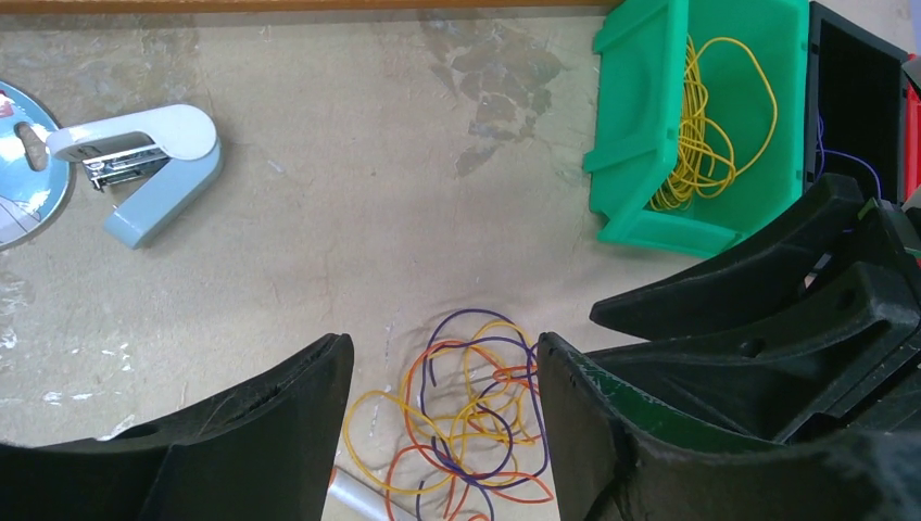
left or right from the gripper to the black bin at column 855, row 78: Right
TCP approach offset of the black bin: 0.290 m
